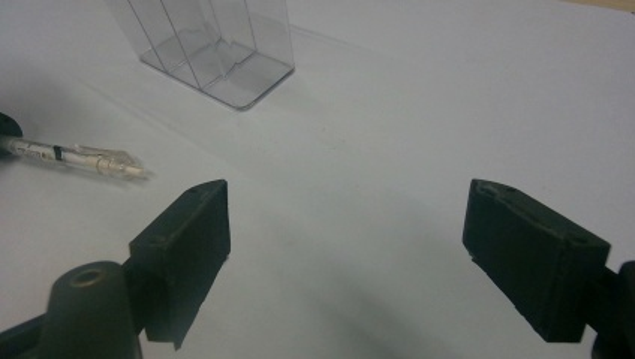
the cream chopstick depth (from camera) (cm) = Can't see any cream chopstick.
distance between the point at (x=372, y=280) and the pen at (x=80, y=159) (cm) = 18.6
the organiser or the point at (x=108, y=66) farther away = point at (x=108, y=66)
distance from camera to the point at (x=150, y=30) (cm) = 22.3
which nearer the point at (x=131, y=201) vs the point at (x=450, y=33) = point at (x=131, y=201)
